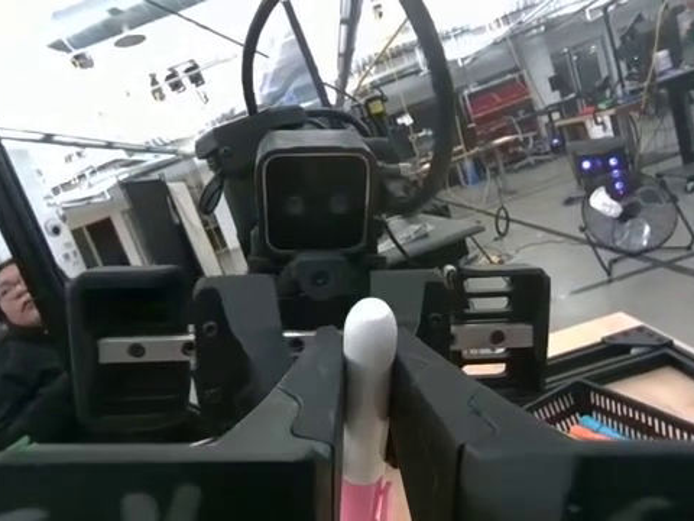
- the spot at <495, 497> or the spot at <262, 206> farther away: The spot at <262, 206>.
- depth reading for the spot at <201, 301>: 16 centimeters.
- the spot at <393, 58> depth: 393 centimeters.
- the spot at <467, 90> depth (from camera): 426 centimeters.
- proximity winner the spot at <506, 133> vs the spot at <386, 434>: The spot at <386, 434>.
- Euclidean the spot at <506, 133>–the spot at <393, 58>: 122 centimeters.
